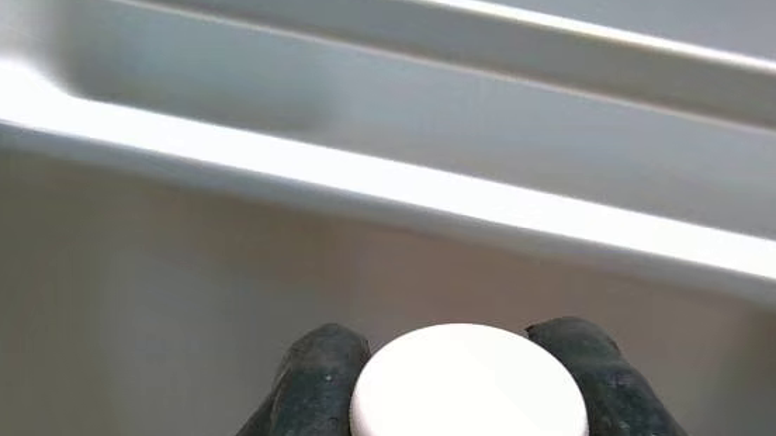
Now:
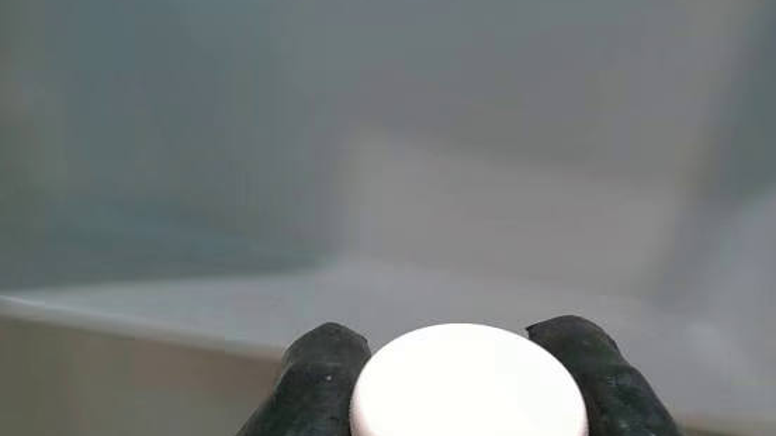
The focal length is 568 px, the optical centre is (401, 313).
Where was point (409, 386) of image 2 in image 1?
moved
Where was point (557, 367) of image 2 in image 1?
on the gripper
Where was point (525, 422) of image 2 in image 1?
on the gripper
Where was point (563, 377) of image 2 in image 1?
on the gripper
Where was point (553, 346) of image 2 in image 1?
on the gripper
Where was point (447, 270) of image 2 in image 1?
out of view
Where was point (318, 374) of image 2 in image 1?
on the gripper
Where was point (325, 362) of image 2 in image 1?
on the gripper
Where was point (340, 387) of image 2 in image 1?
on the gripper
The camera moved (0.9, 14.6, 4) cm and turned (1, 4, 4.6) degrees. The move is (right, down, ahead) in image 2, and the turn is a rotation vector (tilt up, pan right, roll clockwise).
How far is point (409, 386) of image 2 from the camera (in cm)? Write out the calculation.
Same point in image 1: it moved, so can't triangulate
Estimated depth: about 6.8 cm
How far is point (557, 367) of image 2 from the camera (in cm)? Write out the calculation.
Same point in image 1: it moves with the camera, so can't triangulate
Estimated depth: about 7.0 cm
